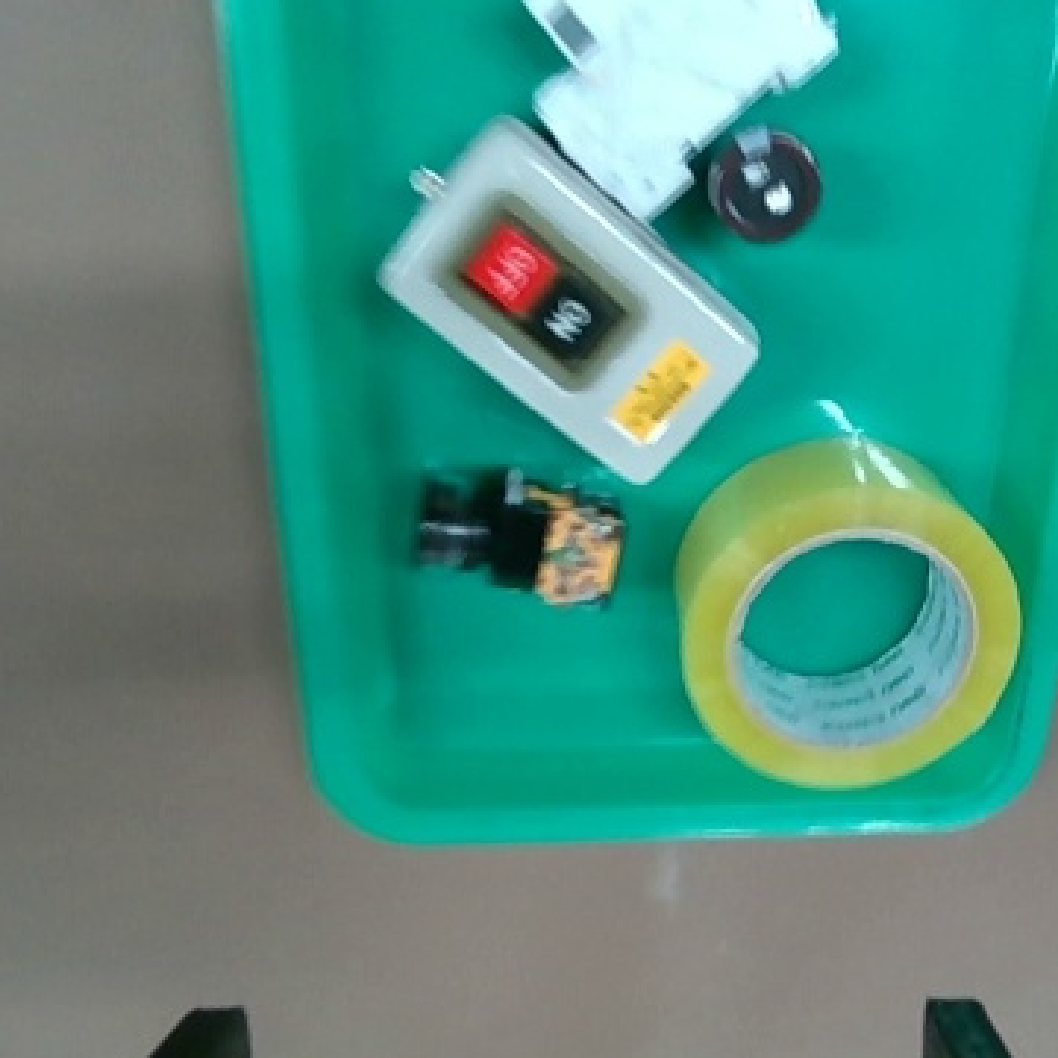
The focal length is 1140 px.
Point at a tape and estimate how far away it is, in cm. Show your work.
Pixel: (880, 721)
Endpoints: (837, 443), (862, 786)
Size in pixels = √((862 − 837)² + (786 − 443)²) = 344 px
Physical size ≈ 11.4 cm
Distance from the camera = focal length × physical size / size in pixels = 1140 × 11.4 / 344 = 37.8 cm
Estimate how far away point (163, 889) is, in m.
0.436
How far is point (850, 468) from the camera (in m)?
0.345
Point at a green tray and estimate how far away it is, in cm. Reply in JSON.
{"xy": [938, 318], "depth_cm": 35.9}
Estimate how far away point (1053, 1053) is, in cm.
49.9
